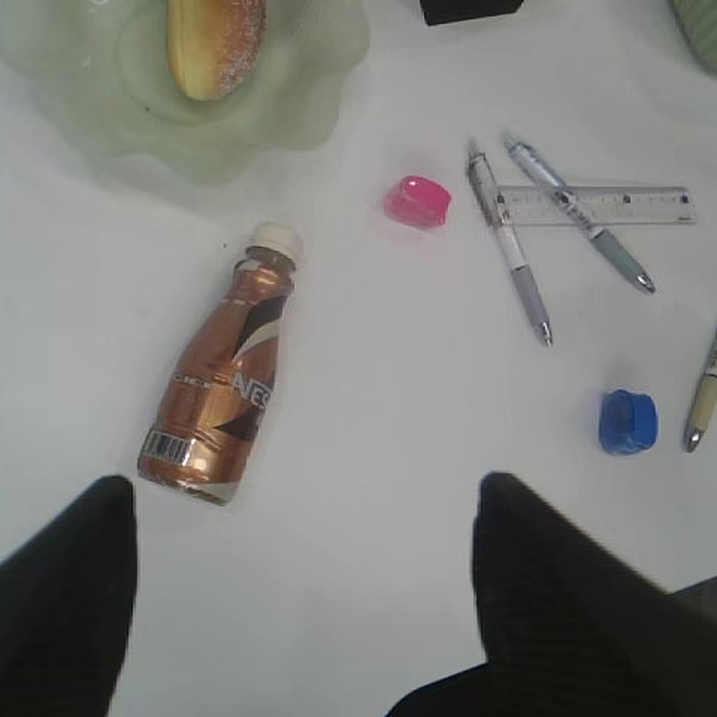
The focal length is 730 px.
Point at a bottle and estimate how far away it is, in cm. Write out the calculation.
Pixel: (196, 447)
Endpoints: (181, 491), (278, 224)
Size in pixels = √((278 − 181)² + (491 − 224)²) = 284 px
Real size ≈ 16.5 cm
Distance = focal length × real size / size in pixels = 730 × 16.5 / 284 = 42.4 cm
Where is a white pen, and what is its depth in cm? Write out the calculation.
Pixel: (478, 168)
Endpoints: (469, 147), (552, 342)
Size in pixels = √((552 − 469)² + (342 − 147)²) = 212 px
Real size ≈ 14.7 cm
Distance = focal length × real size / size in pixels = 730 × 14.7 / 212 = 50.6 cm
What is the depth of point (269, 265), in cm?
43.3
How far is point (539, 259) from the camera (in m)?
0.507
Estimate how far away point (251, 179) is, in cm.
48.8
